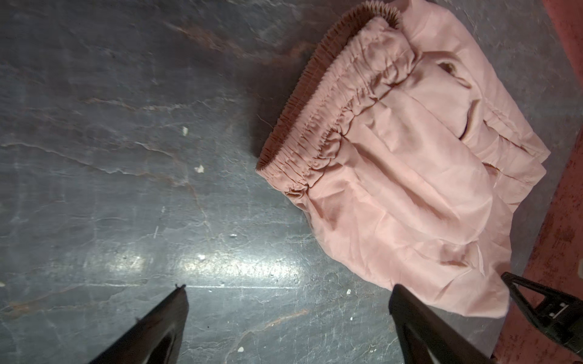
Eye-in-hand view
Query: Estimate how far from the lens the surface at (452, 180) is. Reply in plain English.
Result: It's roughly 0.211 metres from the lens.
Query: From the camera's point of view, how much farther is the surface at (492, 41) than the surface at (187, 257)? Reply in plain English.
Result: My estimate is 0.128 metres.
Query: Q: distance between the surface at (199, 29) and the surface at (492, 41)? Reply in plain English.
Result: Straight line: 0.407 metres.
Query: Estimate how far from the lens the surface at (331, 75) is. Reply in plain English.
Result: That's 0.160 metres.
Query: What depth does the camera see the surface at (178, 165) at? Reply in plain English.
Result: Roughly 0.159 metres.
